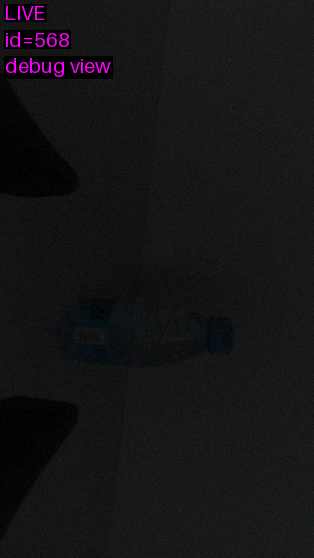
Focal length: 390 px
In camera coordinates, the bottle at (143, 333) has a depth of 13.9 in.
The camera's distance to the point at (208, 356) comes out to 18.4 in.
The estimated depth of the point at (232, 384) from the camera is 17.5 in.
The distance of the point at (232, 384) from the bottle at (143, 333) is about 6.0 in.
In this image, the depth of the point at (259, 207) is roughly 19.0 in.
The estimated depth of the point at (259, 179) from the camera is 19.3 in.
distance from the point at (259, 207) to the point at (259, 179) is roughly 1.5 in
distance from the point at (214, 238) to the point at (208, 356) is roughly 5.8 in
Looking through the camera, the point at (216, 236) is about 19.7 in away.
